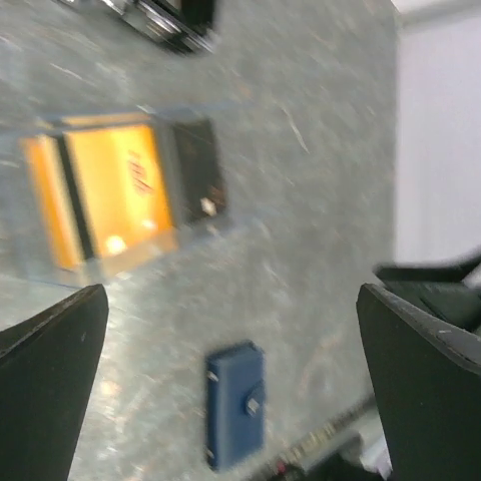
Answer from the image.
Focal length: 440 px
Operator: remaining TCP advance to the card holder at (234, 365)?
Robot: In the gripper's forward direction, the gap from the tips to the card holder at (234, 365) measures 3.7 inches.
